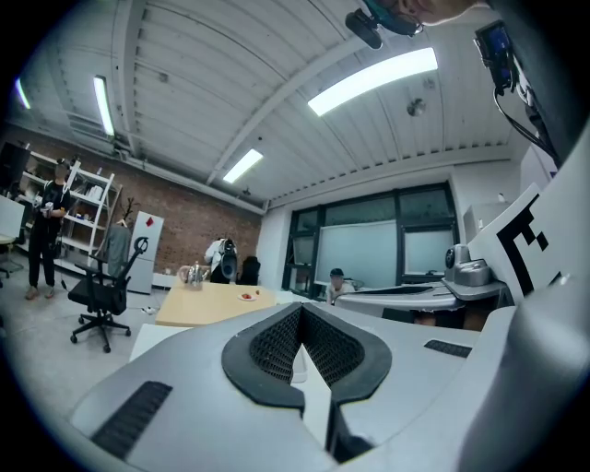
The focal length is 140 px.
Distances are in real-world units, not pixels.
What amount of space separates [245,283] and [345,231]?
2.840 meters

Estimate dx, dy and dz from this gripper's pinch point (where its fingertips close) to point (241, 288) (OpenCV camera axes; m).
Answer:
(-0.654, 0.559, 1.345)

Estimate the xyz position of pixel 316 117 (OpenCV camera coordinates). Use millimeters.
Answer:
(238, -1511, 1484)

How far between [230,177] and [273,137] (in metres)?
1.158

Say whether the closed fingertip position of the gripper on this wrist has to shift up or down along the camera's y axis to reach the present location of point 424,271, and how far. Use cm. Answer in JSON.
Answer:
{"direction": "down", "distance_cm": 52.1}

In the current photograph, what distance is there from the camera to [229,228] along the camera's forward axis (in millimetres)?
3627

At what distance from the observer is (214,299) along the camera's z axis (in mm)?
886

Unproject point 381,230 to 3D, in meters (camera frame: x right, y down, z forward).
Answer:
(1.490, -0.057, 2.289)

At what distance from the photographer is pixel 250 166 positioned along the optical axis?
2097 mm

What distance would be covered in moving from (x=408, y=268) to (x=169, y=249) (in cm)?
478.3

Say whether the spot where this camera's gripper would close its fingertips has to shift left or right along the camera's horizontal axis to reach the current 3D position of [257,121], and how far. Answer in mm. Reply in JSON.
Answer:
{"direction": "left", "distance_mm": 512}

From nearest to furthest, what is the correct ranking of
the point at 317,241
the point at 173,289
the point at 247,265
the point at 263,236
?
the point at 173,289, the point at 317,241, the point at 247,265, the point at 263,236

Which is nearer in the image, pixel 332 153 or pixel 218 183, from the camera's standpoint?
pixel 332 153

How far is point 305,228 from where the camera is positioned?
3.664 m

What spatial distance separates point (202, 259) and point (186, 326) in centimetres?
326.2

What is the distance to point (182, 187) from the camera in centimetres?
276.4

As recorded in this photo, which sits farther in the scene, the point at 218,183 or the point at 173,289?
the point at 218,183

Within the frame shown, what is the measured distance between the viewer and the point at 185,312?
1.806 feet

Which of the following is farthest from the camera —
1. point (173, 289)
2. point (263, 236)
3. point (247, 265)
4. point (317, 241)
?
point (263, 236)

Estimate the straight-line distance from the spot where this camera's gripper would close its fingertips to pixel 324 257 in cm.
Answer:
293.9

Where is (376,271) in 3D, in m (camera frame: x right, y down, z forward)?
(1.355, 0.648, 2.184)

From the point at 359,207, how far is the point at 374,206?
33.3 centimetres

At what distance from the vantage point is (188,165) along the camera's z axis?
2.565m

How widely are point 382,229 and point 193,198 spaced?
4280mm

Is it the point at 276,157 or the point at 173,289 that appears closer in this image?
the point at 173,289

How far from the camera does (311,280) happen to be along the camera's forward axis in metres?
2.964

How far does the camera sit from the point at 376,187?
2.294 metres
